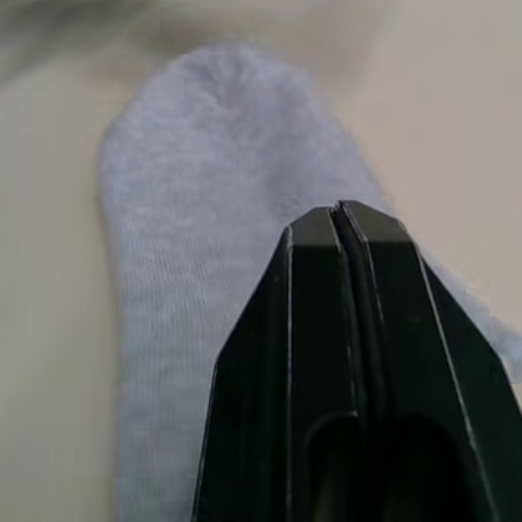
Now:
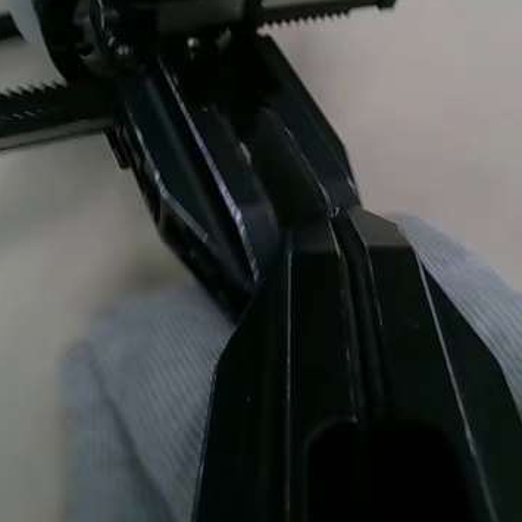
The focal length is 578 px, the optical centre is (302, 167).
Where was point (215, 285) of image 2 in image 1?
moved
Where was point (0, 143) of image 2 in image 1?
moved
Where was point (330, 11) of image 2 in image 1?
moved
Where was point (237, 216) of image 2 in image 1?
moved
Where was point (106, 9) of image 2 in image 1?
moved
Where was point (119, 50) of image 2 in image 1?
moved
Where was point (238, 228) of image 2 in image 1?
moved
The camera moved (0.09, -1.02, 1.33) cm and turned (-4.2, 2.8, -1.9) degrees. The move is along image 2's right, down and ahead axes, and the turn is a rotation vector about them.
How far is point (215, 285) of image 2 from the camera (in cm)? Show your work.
In image 1: it moved, so can't triangulate
Estimated depth ≈ 9.6 cm
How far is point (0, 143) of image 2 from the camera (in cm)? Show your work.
In image 1: it moved, so can't triangulate
Estimated depth ≈ 12.2 cm
